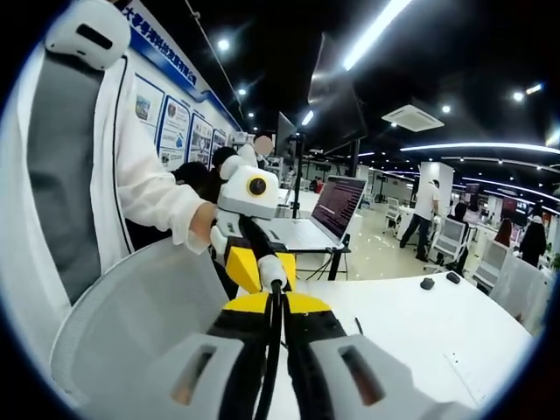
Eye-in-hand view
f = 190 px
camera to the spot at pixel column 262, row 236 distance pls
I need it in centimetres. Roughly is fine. about 21 cm
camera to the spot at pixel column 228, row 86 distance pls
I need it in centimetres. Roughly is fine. about 280 cm
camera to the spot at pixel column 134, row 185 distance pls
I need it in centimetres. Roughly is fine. about 28 cm
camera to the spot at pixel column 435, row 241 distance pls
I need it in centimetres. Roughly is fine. about 197 cm
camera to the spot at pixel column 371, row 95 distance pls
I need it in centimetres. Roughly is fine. about 247 cm
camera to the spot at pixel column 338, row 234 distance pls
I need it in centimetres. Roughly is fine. about 62 cm
